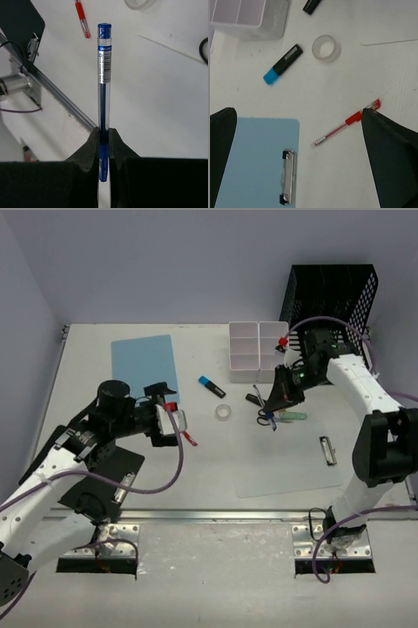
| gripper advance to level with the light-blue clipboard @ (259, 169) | 8 centimetres |
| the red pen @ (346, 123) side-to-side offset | 7 centimetres to the right |
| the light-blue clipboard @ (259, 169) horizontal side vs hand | left |
